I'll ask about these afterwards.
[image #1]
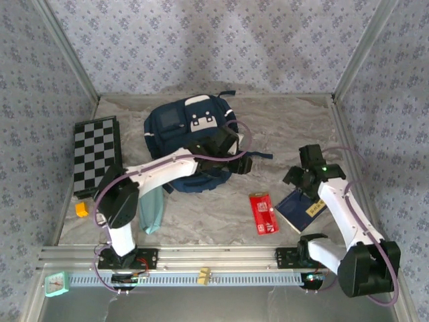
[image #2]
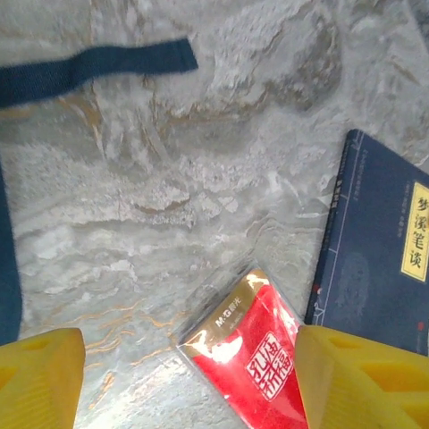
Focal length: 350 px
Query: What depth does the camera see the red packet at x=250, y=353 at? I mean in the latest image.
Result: 24.3 cm.
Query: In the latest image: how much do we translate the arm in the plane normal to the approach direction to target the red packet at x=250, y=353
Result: Right: 4.4 cm, down: 12.0 cm.
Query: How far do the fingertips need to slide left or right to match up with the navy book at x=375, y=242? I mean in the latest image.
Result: Right: 16.7 cm.
